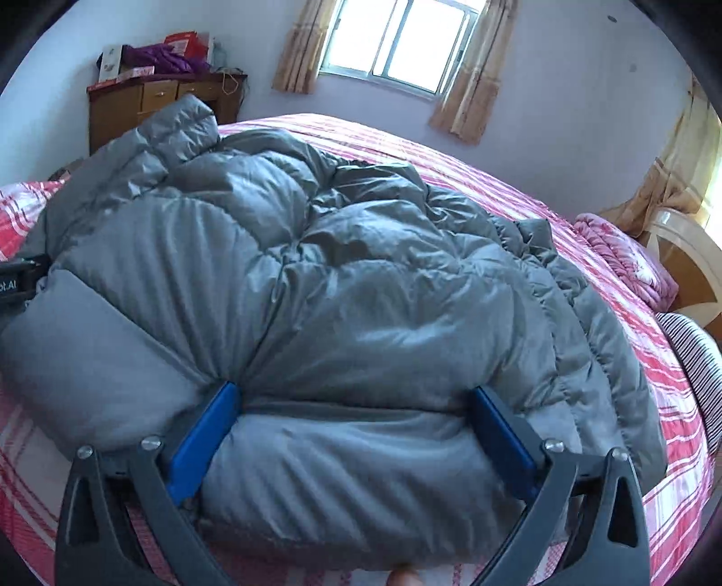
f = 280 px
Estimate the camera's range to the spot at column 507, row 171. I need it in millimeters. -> 1682
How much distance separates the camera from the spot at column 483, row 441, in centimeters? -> 8.9
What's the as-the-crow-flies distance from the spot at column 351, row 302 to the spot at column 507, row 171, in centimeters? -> 224.1
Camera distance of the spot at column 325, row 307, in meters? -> 0.108
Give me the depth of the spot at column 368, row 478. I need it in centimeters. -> 7.9
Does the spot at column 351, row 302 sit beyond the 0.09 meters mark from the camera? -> yes
